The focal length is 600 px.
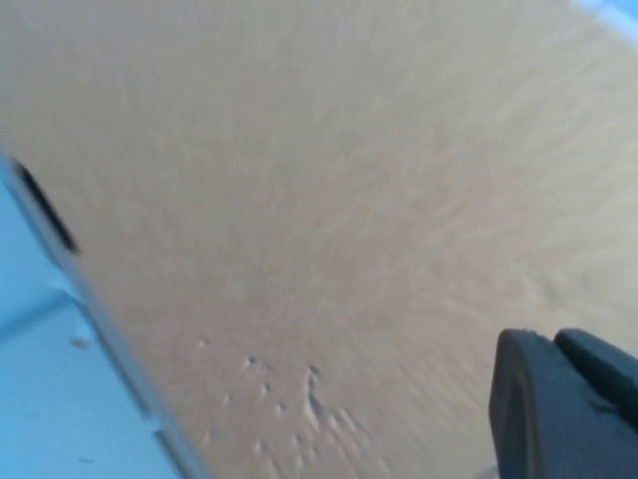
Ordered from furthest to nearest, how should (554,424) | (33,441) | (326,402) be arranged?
(33,441) > (326,402) > (554,424)

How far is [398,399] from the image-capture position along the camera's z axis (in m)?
0.204

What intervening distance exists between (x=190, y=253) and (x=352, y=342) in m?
0.072

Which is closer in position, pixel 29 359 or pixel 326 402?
pixel 326 402

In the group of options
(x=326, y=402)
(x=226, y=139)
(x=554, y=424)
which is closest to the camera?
(x=554, y=424)

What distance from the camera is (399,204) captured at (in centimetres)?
24.7

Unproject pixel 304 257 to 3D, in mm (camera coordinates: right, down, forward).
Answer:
(-3, 4, 234)

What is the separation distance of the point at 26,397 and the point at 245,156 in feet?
1.137

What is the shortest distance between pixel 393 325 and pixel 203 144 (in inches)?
4.61

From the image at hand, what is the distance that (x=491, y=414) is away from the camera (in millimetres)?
121

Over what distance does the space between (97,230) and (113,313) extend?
4.0 centimetres

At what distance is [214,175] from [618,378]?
7.56 inches

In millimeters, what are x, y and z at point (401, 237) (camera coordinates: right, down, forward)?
(35, -4, 238)

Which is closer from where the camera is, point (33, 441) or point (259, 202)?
point (259, 202)

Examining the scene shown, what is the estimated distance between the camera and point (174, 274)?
23.1 cm

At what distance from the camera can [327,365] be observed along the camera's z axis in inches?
8.29

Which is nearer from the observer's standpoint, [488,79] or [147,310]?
[147,310]

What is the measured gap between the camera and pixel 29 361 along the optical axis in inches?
20.04

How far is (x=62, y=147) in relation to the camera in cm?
26.6

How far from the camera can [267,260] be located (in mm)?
234

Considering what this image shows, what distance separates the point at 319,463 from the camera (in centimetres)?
19.4

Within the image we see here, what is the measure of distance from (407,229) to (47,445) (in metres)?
0.374

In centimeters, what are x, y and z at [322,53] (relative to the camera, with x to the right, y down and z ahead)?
(0.5, -9.5, 29.6)
